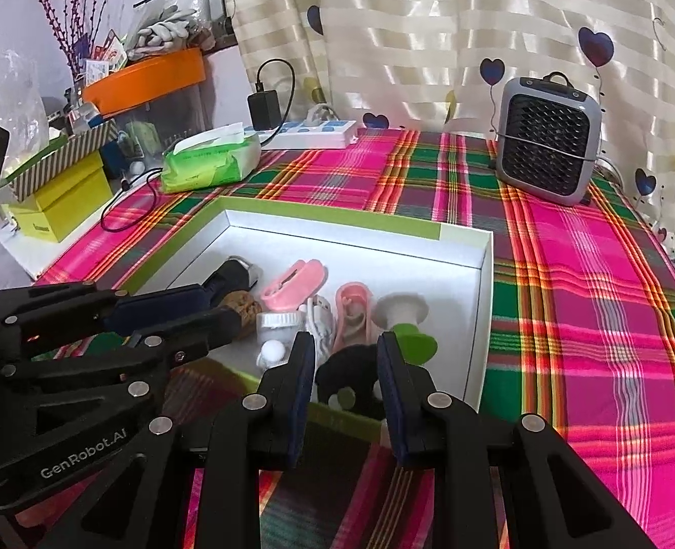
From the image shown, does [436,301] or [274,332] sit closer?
[274,332]

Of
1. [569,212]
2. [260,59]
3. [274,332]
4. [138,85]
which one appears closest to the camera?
[274,332]

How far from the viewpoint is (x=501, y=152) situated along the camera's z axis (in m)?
0.301

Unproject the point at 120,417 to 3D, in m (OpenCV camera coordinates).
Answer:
(-0.060, 0.040, 0.065)

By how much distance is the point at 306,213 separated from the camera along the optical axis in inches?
9.81

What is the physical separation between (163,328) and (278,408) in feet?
0.208

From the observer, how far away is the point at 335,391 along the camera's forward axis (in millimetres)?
140

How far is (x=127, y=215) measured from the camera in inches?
14.31

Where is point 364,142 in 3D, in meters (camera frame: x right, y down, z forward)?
(0.041, -0.206, 0.456)

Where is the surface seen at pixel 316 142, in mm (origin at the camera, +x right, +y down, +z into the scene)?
(-32, -199, 442)

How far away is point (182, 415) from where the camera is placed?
0.156m

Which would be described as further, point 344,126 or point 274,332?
point 344,126

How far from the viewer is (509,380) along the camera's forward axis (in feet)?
0.501

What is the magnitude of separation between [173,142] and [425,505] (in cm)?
67.0

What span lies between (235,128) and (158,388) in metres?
0.373

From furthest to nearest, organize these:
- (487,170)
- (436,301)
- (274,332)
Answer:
(487,170) > (436,301) > (274,332)

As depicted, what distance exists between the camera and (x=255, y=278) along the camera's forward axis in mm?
233

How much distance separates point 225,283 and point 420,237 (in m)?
0.143

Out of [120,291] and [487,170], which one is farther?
[487,170]

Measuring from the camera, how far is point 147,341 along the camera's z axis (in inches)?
3.94

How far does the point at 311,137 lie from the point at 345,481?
1.440 ft

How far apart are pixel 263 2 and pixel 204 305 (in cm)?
52.9

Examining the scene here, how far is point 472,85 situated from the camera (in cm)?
37.9
